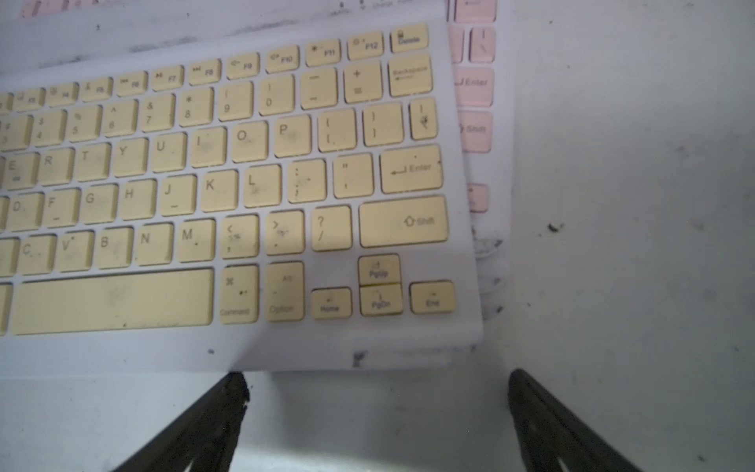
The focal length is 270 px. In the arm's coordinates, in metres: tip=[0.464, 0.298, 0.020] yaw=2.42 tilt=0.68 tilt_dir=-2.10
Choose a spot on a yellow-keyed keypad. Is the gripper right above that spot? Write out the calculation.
Yellow-keyed keypad: at (245, 183)
Spot straight below the gripper: (380, 377)
Gap right in the picture ≈ -0.050 m
Gap up in the picture ≈ 0.069 m
Picture right, in the arm's axes = (cos(yaw), sin(yaw)) = (cos(2.42), sin(2.42)) = (-0.751, 0.661)
Picture up, in the arm's axes = (-sin(yaw), cos(yaw)) = (-0.661, -0.751)
Move = gap right × picture right + gap up × picture up = -0.050 × (-0.751, 0.661) + 0.069 × (-0.661, -0.751) = (-0.008, -0.085) m
Goal = tip + move = (0.464, 0.298) + (-0.008, -0.085) = (0.456, 0.213) m
Length of the move = √((-0.008)² + (-0.085)²) = 0.085 m
Lined up (within 0.02 m)? 0.085 ≥ 0.02, so no
